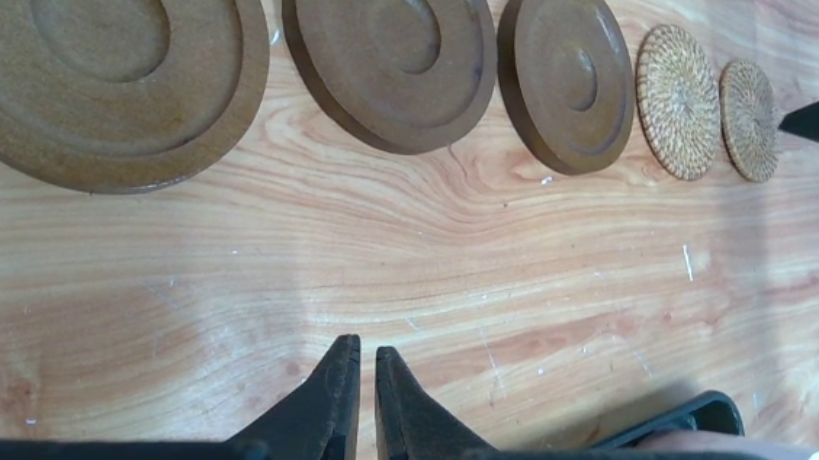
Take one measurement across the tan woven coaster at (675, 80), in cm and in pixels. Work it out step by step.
Physical size ~ 10.6 cm
Edge pixels: (670, 25), (687, 178)
Size in the image = sqrt((687 - 670)**2 + (178 - 25)**2) = 154 px
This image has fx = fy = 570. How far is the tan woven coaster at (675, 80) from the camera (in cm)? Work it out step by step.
Distance = focal length * physical size / size in the image = 570 * 10.6 / 154 = 39.2 cm
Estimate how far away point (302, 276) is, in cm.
22.2
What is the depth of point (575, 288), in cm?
31.8
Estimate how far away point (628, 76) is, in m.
0.340
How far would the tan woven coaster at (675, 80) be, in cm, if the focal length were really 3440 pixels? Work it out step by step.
Distance = focal length * physical size / size in the image = 3440 * 10.6 / 154 = 236.8 cm
